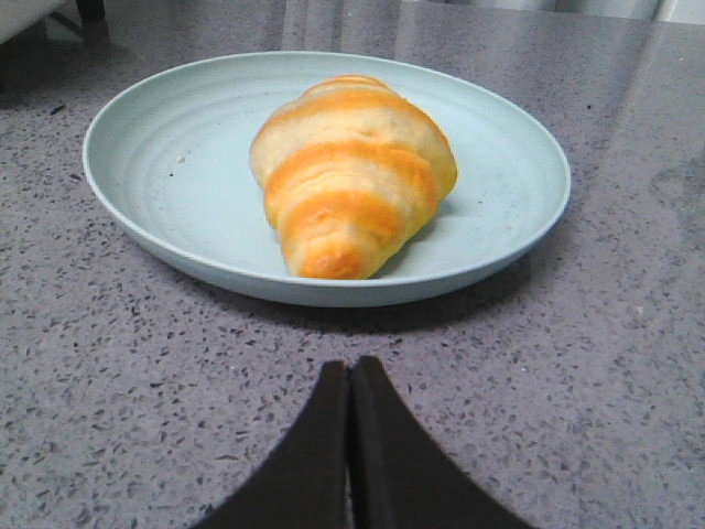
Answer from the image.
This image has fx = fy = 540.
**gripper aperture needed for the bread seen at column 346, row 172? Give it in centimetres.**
7.5 cm.

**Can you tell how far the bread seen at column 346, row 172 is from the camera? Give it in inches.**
7.4 in.

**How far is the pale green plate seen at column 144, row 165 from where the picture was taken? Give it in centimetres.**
24.0 cm.

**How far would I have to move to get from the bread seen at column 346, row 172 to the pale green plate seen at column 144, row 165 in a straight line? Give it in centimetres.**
10.3 cm.

